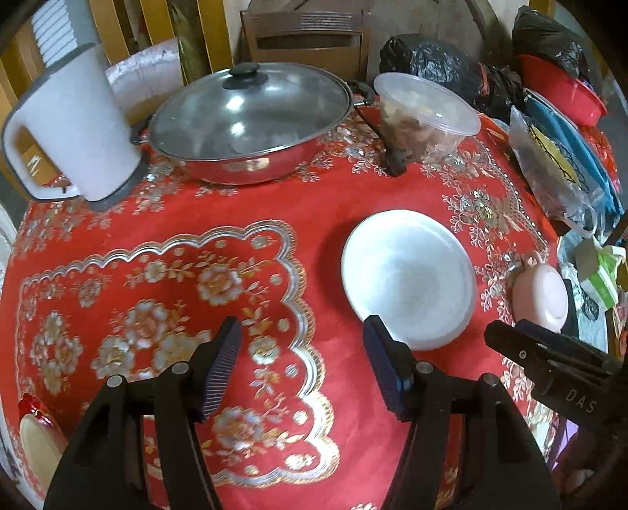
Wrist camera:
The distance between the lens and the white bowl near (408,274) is 22.7 cm.
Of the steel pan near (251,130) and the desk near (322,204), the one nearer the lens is the desk.
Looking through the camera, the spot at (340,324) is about 21.7 cm away.
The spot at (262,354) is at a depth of 20.4 cm.
